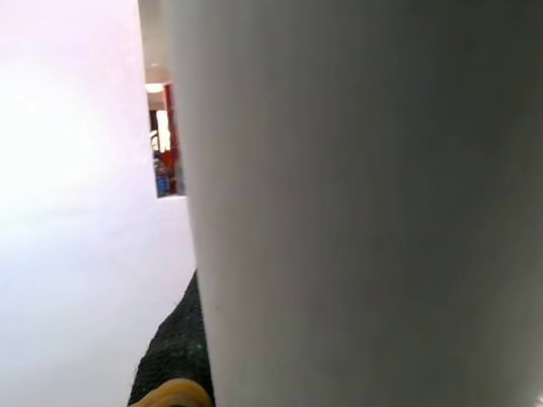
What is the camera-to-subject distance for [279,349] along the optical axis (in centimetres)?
5.6

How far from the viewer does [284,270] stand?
0.179 ft

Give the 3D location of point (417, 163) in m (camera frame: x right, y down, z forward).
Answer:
(0.018, -0.005, 0.049)

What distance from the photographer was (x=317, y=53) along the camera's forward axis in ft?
0.165

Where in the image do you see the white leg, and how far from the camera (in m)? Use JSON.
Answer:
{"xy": [384, 201], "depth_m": 0.051}

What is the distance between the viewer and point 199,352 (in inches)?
2.79

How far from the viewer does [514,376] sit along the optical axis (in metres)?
0.053

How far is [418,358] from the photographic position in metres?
0.055

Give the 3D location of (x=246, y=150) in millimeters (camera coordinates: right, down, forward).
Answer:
(-3, -7, 54)

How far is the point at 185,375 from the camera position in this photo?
6.8 centimetres

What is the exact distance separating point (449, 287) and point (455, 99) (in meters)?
0.024

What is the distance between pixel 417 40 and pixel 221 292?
0.043 metres

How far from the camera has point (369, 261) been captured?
0.175 feet
